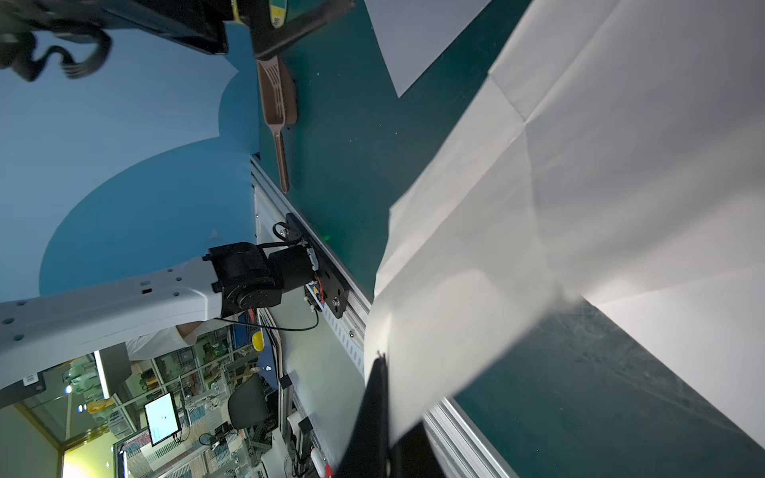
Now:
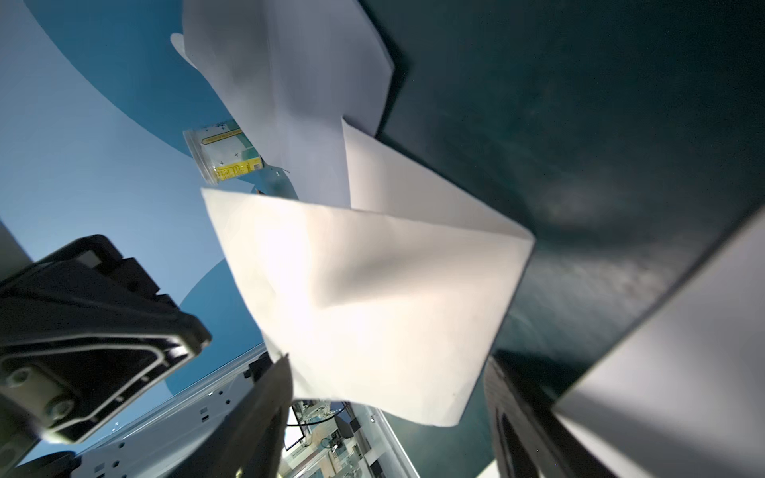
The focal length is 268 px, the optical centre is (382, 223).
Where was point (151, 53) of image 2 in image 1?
out of view
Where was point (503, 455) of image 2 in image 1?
on the gripper
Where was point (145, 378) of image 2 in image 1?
moved
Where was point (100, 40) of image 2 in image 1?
out of view
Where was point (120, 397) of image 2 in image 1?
moved
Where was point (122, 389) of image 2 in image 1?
moved
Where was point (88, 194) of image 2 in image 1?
out of view
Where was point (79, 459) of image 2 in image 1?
out of view
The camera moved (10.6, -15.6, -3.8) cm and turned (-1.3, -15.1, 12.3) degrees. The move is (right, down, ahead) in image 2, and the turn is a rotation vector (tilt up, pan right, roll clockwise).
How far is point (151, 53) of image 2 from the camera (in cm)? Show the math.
In image 1: out of view, so can't triangulate
Estimated depth ≈ 45.0 cm
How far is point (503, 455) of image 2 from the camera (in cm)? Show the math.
In image 1: it moves with the camera, so can't triangulate
Estimated depth ≈ 8.4 cm
